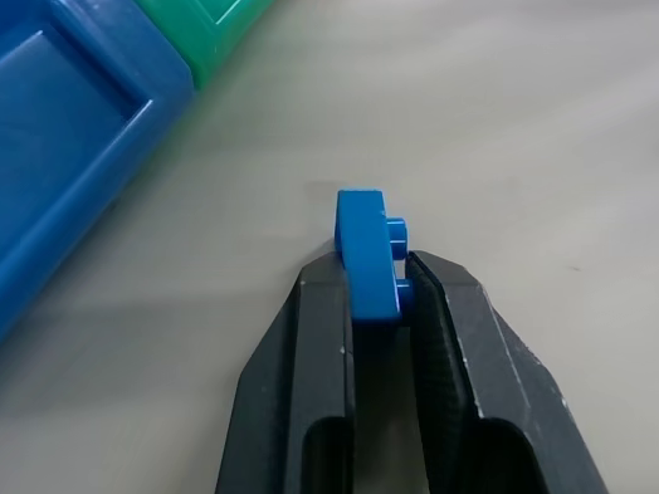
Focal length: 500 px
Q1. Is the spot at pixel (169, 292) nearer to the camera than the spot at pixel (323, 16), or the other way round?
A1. spot at pixel (169, 292)

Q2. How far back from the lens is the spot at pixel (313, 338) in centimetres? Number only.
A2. 6.7

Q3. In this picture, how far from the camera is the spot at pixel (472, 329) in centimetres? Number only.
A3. 6.8

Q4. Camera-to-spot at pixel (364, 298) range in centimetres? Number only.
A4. 8.4

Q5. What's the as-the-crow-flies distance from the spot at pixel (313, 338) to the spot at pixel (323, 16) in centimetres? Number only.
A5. 13.1

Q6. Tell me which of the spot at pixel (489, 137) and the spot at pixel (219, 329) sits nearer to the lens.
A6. spot at pixel (219, 329)

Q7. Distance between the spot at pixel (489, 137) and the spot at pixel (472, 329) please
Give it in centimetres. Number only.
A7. 7.8

